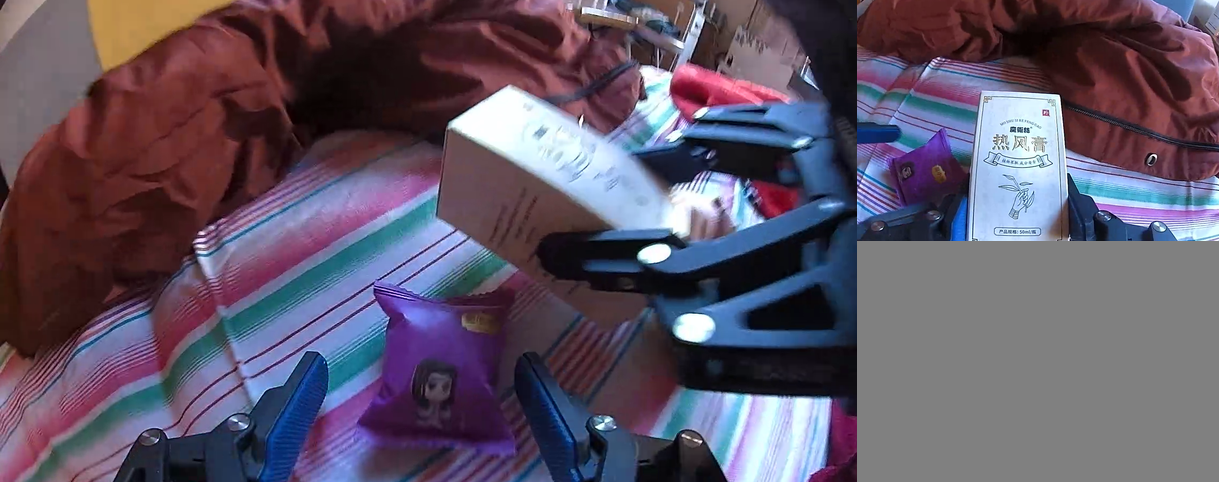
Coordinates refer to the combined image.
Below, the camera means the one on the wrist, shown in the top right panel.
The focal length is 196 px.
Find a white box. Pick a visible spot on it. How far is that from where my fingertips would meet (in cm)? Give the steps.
Where the fingertips would meet: at (1017, 179), depth: about 12.9 cm
White box: at (1018, 174), depth: about 10.1 cm
Ahead = object depth - fingertip depth = 10.1 - 12.9 = -2.8 cm
Right of the fingertips: about 0.1 cm
Down from the fingertips: about -1.1 cm
Total distance = sqrt(ahead^2 + right^2 + down^2) = sqrt((-2.8)^2 + 0.1^2 + (-1.1)^2) = 3.0 cm
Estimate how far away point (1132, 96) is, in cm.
16.0
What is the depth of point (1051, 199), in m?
0.096
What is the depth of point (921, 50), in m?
0.208
